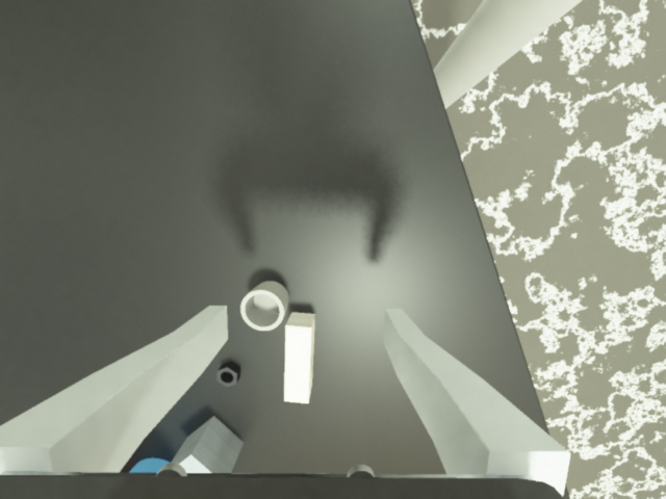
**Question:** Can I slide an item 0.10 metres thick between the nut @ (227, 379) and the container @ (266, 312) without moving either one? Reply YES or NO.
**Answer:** NO.

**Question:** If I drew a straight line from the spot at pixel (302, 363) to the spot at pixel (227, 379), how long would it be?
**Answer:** 0.07 metres.

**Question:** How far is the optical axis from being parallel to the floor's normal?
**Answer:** 14 deg.

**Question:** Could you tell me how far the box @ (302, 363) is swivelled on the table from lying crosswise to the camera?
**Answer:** 87 deg.

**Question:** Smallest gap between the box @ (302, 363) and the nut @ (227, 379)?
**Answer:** 0.04 metres.

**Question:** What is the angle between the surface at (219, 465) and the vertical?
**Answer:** 0 deg.

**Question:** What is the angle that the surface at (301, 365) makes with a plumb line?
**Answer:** 90 deg.

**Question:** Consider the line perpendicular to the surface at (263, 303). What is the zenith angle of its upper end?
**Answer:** 0 deg.

